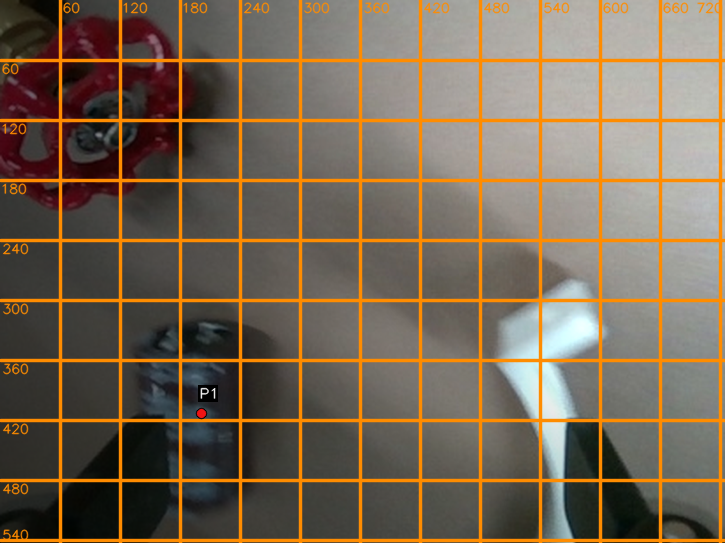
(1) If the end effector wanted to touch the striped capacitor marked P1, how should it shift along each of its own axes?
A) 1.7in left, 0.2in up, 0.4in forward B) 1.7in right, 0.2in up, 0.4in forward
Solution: A
